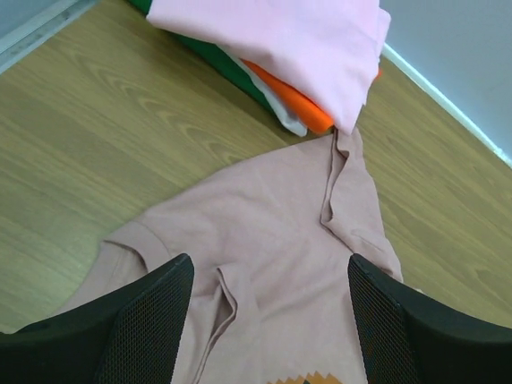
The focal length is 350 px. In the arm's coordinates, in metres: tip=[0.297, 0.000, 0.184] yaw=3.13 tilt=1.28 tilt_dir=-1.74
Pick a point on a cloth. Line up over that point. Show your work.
Cloth: pixel (269, 230)
Going straight down, the gripper lands at: (186, 307)
Error right in the image ≈ 0.075 m
Error up in the image ≈ 0.079 m
Image right, in the arm's axes = (cos(yaw), sin(yaw)) = (cos(3.13), sin(3.13)) = (-1.000, 0.012)
Image up, in the arm's axes = (-sin(yaw), cos(yaw)) = (-0.012, -1.000)
Move = error right × image right + error up × image up = 0.075 × (-1.000, 0.012) + 0.079 × (-0.012, -1.000) = (-0.076, -0.078) m
Goal = tip + move = (0.297, 0.000) + (-0.076, -0.078) = (0.221, -0.078) m
Distance to move = √((-0.076)² + (-0.078)²) = 0.109 m
Lined up before moving (within 0.02 m)? 0.109 ≥ 0.02, so no
